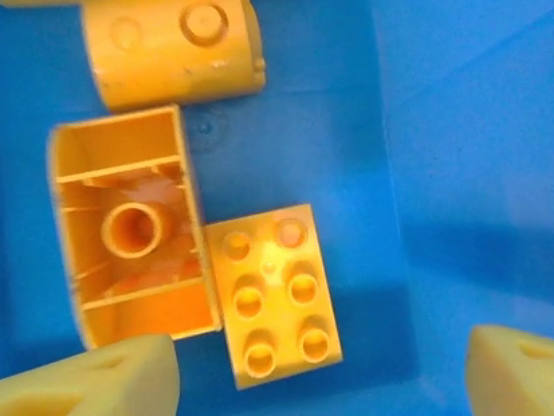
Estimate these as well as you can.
How far does the upturned orange-yellow brick at pixel (133, 230) lie from the point of view of this shot in millimetres?
Answer: 131mm
For alignment with the upturned orange-yellow brick at pixel (133, 230), what lateral step should the arm take in millimetres?
Answer: left by 47mm
If the end effector travels 100mm straight along where it's pointed, does it stop short of the six-stud orange-yellow brick at pixel (274, 297)? Return a boolean.
Answer: false
